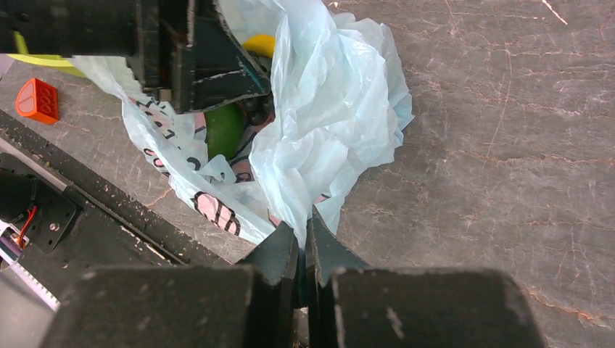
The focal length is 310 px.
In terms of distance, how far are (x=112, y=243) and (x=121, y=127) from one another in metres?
0.159

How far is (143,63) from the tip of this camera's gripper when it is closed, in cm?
13.8

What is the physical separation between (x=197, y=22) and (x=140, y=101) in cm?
11.3

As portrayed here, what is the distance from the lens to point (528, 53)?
12.09 inches

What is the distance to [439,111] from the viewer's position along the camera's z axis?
317mm

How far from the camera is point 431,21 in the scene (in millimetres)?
345

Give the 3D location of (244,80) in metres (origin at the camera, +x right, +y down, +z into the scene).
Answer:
(-0.048, -0.074, 0.244)

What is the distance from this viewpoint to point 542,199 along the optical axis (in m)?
0.272

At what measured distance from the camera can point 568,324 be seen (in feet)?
0.807

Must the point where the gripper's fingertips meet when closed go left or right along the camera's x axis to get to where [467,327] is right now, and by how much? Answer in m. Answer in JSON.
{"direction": "right", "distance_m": 0.017}

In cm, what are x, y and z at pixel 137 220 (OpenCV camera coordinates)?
(-21.3, 5.7, 39.3)

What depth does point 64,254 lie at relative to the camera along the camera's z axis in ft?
1.295

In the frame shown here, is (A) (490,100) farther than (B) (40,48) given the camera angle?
Yes

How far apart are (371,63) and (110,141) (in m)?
0.387

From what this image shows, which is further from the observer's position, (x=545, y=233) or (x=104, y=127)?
(x=104, y=127)

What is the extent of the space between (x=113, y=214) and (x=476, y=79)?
45.1cm

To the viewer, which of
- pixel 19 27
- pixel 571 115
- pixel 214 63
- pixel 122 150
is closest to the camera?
pixel 19 27

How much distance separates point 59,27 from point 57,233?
33.7 cm

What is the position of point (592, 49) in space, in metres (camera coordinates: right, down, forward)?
(0.269, -0.118, 0.292)

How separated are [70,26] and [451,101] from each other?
0.312 meters

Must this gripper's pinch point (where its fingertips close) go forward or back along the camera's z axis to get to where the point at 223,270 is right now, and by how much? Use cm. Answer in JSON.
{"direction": "back", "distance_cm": 11.6}

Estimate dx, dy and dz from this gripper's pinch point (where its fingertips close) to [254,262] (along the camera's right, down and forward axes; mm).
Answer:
(-12, 6, -68)

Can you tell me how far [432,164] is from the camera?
30.5 centimetres

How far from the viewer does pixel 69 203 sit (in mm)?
407

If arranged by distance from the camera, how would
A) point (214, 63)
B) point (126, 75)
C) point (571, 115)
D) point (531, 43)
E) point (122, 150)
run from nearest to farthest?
point (214, 63)
point (126, 75)
point (571, 115)
point (531, 43)
point (122, 150)

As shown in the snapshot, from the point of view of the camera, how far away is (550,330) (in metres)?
0.248

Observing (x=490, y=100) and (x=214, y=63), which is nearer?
(x=214, y=63)
